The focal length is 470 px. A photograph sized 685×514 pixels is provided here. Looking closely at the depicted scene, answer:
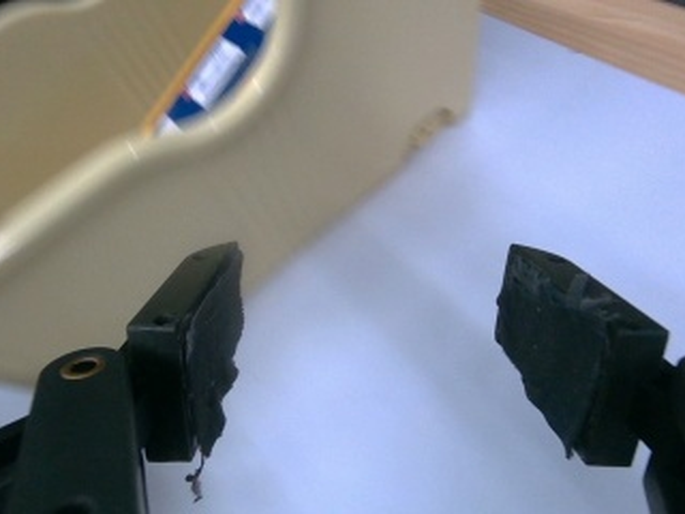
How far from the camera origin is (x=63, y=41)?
0.289m

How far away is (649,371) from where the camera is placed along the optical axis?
69 mm

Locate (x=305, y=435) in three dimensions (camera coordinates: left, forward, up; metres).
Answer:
(0.021, 0.263, -0.101)

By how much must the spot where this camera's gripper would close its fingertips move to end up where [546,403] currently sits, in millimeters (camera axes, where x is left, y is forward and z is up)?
(-32, -29, -20)

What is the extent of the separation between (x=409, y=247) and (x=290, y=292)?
8.4 centimetres

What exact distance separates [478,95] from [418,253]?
138 millimetres

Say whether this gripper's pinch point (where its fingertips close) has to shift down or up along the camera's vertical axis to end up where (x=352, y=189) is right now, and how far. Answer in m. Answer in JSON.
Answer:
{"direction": "up", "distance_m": 0.050}

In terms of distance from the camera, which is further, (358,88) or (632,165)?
(632,165)

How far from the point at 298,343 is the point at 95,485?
0.245 metres

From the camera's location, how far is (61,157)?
32.5cm

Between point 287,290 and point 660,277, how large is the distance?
215 millimetres

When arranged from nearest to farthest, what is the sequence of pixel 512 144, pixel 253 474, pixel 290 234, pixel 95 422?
pixel 95 422 < pixel 253 474 < pixel 290 234 < pixel 512 144

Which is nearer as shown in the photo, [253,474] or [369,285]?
[253,474]

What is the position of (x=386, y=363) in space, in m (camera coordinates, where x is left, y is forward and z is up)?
(-0.025, 0.271, -0.061)

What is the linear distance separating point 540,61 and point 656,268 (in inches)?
6.96

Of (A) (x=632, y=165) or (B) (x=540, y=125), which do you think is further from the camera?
(B) (x=540, y=125)

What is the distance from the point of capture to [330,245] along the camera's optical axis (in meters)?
0.317

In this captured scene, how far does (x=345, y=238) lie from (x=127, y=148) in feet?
0.549

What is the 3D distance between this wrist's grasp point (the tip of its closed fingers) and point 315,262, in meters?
0.202

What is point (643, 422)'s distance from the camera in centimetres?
7.0

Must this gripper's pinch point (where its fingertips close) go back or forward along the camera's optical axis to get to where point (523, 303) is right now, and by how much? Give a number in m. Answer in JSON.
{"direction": "back", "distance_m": 0.022}

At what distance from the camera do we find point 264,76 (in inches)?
7.44

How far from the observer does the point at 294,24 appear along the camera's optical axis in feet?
0.612

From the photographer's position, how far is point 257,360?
0.953 ft

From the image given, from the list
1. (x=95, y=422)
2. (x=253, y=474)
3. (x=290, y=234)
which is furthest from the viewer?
(x=290, y=234)

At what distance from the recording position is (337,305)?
0.971ft

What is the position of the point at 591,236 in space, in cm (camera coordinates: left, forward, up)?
(-14.6, 27.7, 1.2)
